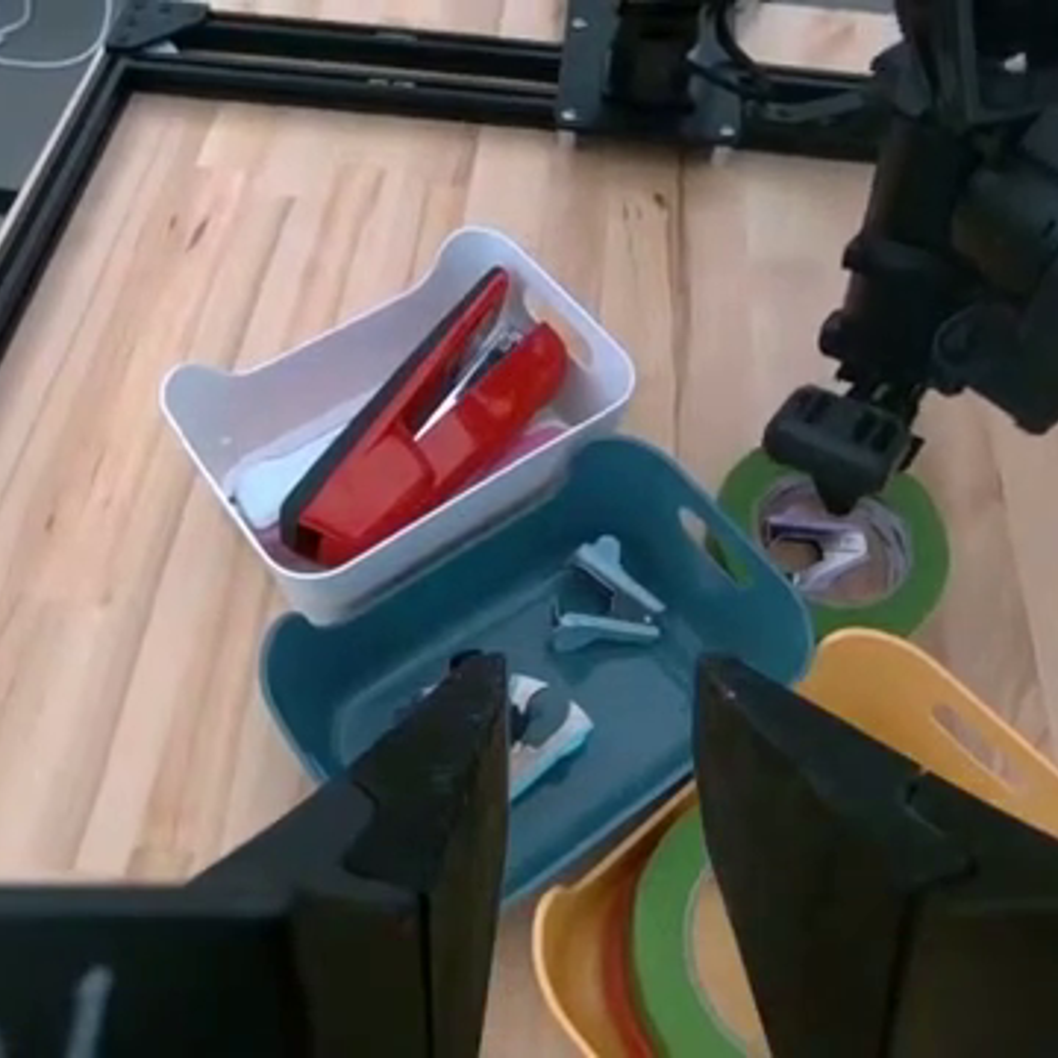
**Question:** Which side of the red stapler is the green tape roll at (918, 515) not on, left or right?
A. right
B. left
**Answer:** B. left

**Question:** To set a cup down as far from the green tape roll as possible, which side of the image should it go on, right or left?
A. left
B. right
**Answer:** A. left

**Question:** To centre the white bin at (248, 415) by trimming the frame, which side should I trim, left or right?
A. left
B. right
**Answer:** B. right

